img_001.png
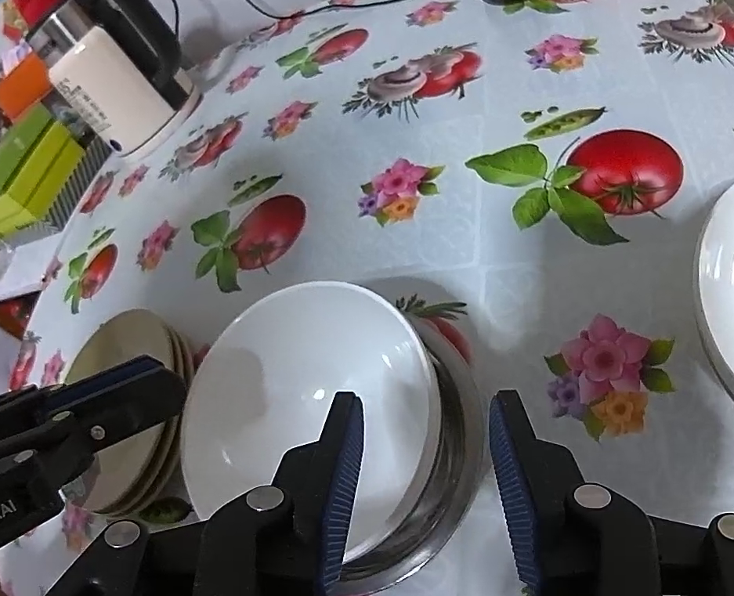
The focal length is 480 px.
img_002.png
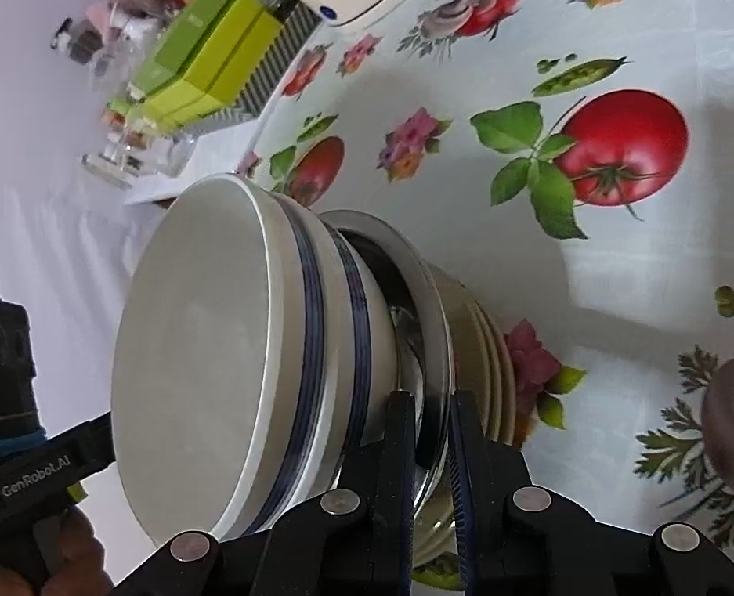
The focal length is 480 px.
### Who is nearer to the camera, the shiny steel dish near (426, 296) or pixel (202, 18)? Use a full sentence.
When the shiny steel dish near (426, 296) and pixel (202, 18) are compared by distance to the camera, the closer is the shiny steel dish near (426, 296).

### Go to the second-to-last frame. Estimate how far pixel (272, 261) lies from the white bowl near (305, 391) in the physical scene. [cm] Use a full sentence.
The Euclidean distance from the white bowl near (305, 391) to pixel (272, 261) measures 14.0 centimeters.

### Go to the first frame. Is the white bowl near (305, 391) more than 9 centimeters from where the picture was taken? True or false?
true

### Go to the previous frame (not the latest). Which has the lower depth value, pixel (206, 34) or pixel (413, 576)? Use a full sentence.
Looking at pixel (206, 34) and pixel (413, 576), the camera sits closer to pixel (413, 576).

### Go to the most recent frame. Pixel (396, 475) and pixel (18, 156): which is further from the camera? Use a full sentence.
Checking pixel (396, 475) against pixel (18, 156), the farther from the camera turns out to be pixel (18, 156).

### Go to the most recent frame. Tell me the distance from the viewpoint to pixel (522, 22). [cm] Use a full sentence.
As far as I can tell, pixel (522, 22) is 26.8 centimeters from the camera.

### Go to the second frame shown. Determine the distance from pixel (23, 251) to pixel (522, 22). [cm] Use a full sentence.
Measured point to point, pixel (23, 251) and pixel (522, 22) are 116.6 centimeters apart.

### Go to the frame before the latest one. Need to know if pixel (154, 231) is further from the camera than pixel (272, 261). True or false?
true

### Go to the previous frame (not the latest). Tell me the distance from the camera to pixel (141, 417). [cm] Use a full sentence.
The distance from the camera to pixel (141, 417) is 15.7 centimeters.

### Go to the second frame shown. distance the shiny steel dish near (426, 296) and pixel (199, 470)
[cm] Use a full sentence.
The actual distance between the shiny steel dish near (426, 296) and pixel (199, 470) is close to 9.8 centimeters.

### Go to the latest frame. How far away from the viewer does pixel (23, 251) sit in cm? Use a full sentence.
The distance between the lens and pixel (23, 251) is 95.4 centimeters.

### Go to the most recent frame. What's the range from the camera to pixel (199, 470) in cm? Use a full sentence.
From where the picture was taken, pixel (199, 470) is about 15.3 centimeters away.

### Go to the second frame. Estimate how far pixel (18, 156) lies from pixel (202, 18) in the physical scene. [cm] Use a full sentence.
A straight line from pixel (202, 18) to pixel (18, 156) would be 74.9 centimeters long.

